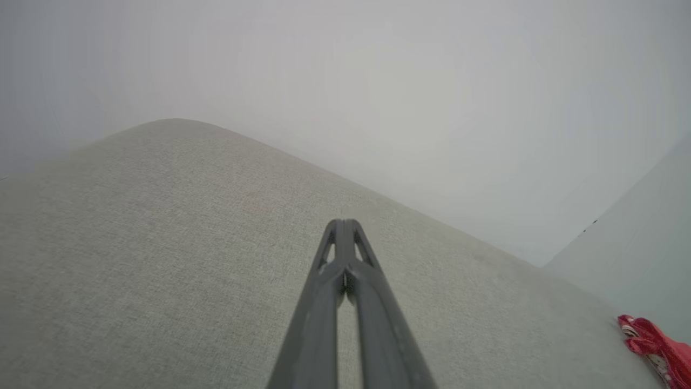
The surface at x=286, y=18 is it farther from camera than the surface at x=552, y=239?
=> No
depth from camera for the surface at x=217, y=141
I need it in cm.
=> Depth: 41.8 centimetres.
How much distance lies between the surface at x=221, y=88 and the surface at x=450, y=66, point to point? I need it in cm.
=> 47.9 centimetres
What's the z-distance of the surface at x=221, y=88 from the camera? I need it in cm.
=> The surface at x=221, y=88 sits about 57.2 centimetres away.
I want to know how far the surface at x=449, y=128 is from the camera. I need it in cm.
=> It's 58.8 centimetres away.
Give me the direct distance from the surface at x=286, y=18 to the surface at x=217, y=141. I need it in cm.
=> Estimated: 27.4 centimetres.
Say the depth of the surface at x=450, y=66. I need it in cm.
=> Somewhere near 52.0 centimetres.
